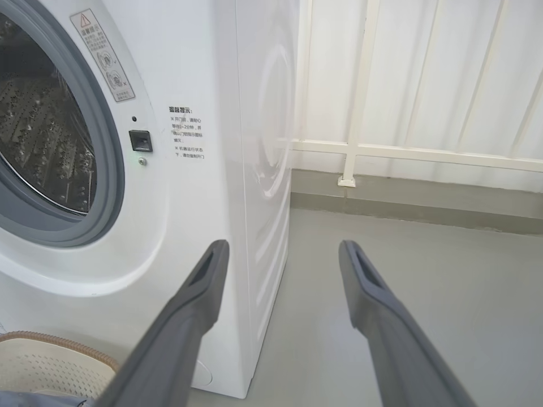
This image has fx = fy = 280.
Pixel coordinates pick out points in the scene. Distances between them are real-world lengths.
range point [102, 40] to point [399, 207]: 1.023 m
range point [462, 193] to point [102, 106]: 1.268 m
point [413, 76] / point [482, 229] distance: 0.605 m
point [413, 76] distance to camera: 0.952 m
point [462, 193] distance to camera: 1.118 m
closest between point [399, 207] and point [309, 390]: point [309, 390]
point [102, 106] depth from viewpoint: 0.273 m
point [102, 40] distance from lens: 0.240 m
